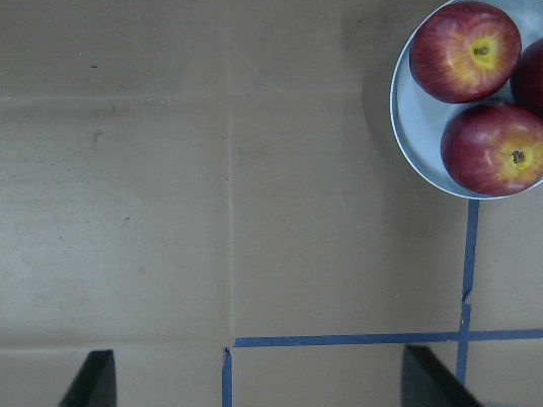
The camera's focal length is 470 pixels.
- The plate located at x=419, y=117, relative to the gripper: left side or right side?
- Right.
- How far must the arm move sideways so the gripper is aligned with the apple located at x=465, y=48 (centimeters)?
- Right: 17.0 centimeters.
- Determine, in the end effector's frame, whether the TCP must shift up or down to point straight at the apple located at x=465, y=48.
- Up.
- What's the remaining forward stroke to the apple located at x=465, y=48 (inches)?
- 8.3 inches.
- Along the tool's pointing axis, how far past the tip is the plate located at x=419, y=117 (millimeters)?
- 275 millimeters.
